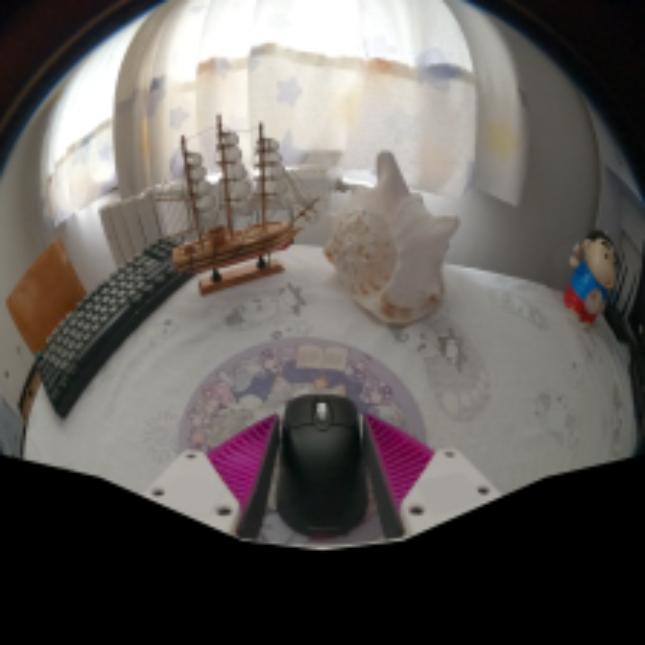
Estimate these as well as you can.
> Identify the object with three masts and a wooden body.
It is a model sailing ship on a wooden stand.
> Which one is less deep in the scene, the white table at pixel [519, 361] or the point at [211, 125]?
the white table at pixel [519, 361]
> How far is the large seashell at pixel [387, 240] from where the picture was taken in cm?
approximately 27.7 cm
> Which sits closer to the camera, the point at [274, 390] or the point at [375, 332], in this frame?
the point at [274, 390]
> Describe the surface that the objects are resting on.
The objects are on a table with a white covering that has faint grey printed designs.
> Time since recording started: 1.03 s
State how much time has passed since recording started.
1.03 seconds have passed since recording started.
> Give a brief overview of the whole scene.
A wide fisheye view shows a tabletop in front of a curtained window, with a keyboard, a model ship, a large seashell and a small cartoon figurine. In the foreground, a black computer mouse sits between the gripper's magenta-backed fingers, over a round patterned mat.
